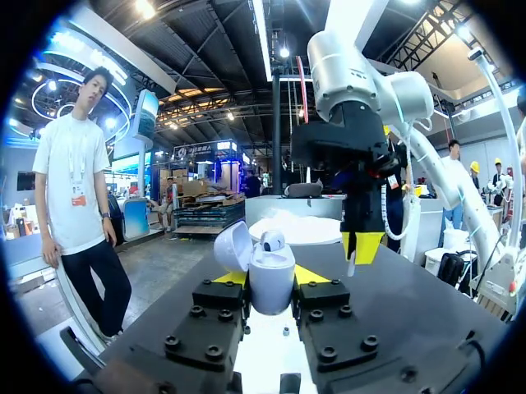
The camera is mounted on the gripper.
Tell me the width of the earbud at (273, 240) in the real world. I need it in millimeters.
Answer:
The earbud at (273, 240): about 14mm.
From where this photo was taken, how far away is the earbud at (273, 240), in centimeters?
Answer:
The depth is 9.8cm.
